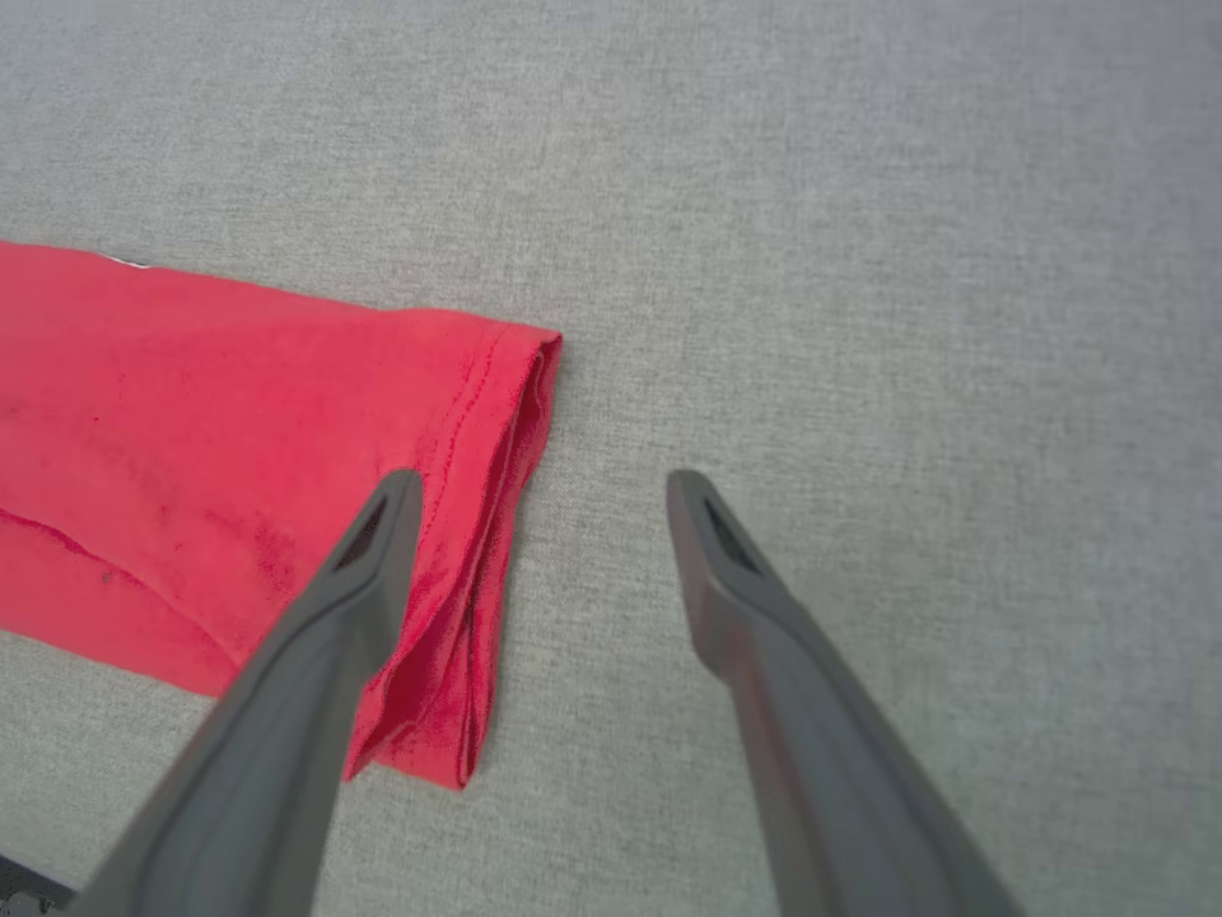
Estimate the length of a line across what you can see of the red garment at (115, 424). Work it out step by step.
Real size ≈ 13.1 cm
Edge pixels: (72, 651), (146, 268)
Size in the image = √((146 - 72)² + (651 - 268)²) = 390 px
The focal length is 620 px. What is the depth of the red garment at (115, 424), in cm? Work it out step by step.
Distance from the camera = focal length · real size / size in the image = 620 · 13.1 / 390 = 20.8 cm
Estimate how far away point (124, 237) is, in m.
0.23
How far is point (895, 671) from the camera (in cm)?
14.9
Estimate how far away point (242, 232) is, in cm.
22.0
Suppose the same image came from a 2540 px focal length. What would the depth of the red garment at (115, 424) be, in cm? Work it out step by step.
Distance from the camera = focal length · real size / size in the image = 2540 · 13.1 / 390 = 85.3 cm
